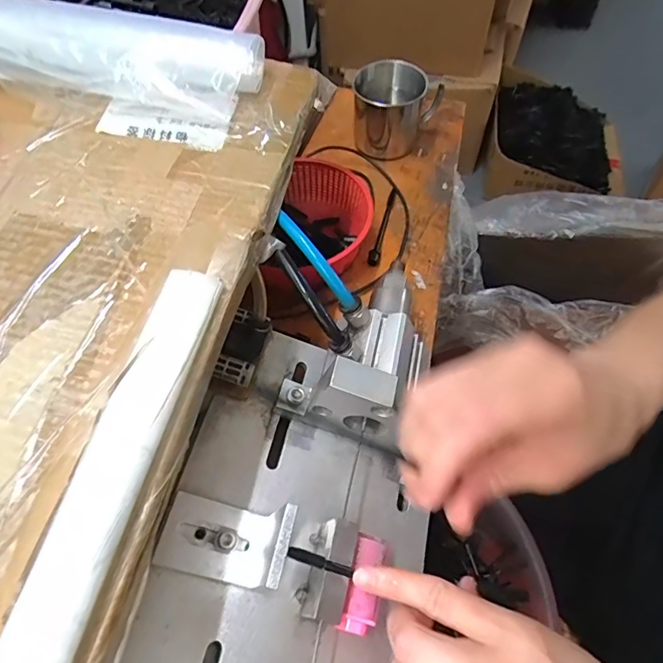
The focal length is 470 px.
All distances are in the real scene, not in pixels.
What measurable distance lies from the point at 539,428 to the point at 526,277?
0.830 meters

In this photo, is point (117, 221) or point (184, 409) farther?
point (117, 221)

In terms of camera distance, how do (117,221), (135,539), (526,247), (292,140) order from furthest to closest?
(526,247) > (292,140) > (117,221) > (135,539)

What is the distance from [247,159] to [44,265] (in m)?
0.131

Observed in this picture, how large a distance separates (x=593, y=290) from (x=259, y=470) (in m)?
0.865

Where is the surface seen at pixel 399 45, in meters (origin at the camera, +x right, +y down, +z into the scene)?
(0.190, -0.792, 1.302)

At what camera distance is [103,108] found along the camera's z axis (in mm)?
307

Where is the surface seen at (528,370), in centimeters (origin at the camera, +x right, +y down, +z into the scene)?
(8.0, 1.6, 19.0)

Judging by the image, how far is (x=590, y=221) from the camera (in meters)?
0.826

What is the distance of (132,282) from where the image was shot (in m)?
0.244

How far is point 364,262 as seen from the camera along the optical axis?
43.3cm

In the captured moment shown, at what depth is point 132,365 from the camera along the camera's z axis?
0.209 meters

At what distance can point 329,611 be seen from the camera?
0.779 feet

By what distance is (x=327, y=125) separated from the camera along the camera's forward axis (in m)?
0.530

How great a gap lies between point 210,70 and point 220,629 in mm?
329

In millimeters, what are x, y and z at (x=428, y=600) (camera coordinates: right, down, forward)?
(47, 130, 227)

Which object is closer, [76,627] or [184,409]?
[76,627]

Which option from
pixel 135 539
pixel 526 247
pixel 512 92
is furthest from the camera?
pixel 512 92

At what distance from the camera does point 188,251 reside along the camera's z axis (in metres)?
0.253

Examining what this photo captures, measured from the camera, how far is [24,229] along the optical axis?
0.262 metres

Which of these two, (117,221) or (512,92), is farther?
(512,92)

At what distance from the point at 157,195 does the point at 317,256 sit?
0.329 ft
